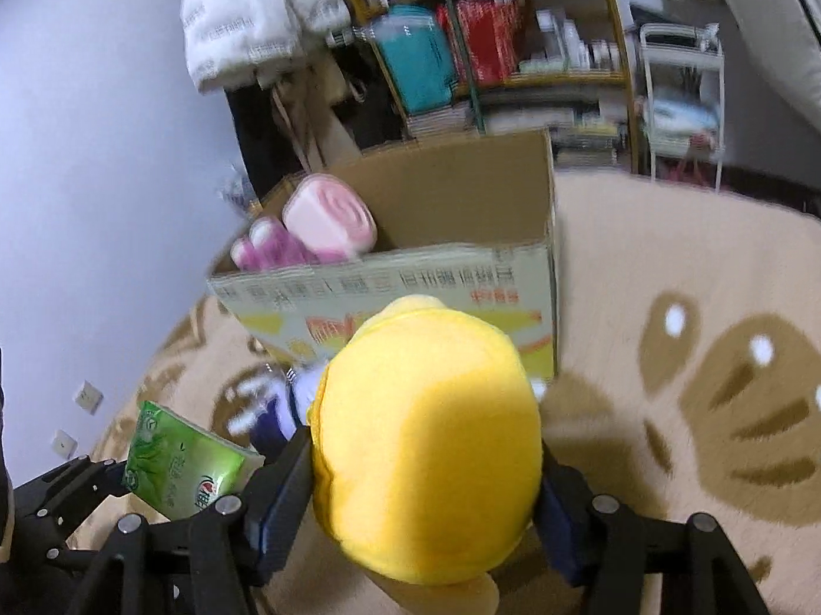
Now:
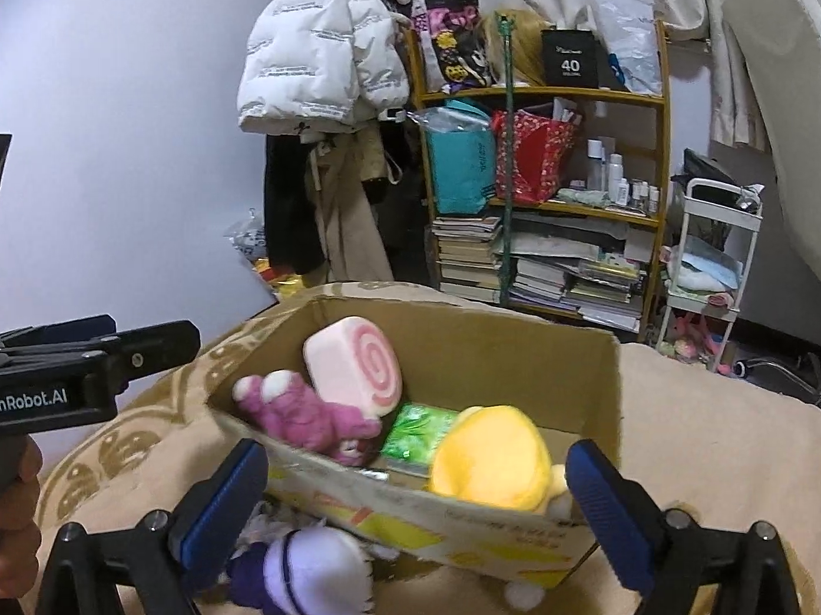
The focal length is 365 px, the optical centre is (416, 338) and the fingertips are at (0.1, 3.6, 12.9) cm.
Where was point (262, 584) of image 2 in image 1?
[277, 429]
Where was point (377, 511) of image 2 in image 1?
[355, 315]
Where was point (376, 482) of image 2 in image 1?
[340, 270]
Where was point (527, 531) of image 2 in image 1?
[477, 277]
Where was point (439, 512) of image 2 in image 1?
[396, 282]
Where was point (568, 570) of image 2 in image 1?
[547, 337]
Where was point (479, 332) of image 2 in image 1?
[433, 162]
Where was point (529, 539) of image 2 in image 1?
[485, 293]
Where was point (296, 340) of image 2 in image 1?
[275, 212]
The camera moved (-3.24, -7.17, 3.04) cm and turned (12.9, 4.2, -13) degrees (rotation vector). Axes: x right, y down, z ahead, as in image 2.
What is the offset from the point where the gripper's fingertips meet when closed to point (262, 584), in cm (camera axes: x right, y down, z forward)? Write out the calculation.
Same point in image 1: (277, 429)
Lens distortion: too large to triangulate
Depth ≈ 18.3 cm
Right of the camera ≈ -10.2 cm
Down from the camera ≈ 16.2 cm
From the fingertips = (right, down, depth) - fingertips = (-10.2, 16.2, 18.3) - (0.1, 3.6, 12.9) = (-10.3, 12.6, 5.4) cm
Between the fingers? no
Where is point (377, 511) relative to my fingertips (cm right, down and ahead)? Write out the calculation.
Same point in image 1: (355, 315)
Lens distortion: too large to triangulate
Depth ≈ 18.6 cm
Right of the camera ≈ -2.2 cm
Down from the camera ≈ 9.6 cm
From the fingertips = (right, down, depth) - fingertips = (-2.2, 9.6, 18.6) - (0.1, 3.6, 12.9) = (-2.3, 6.0, 5.7) cm
Between the fingers? no
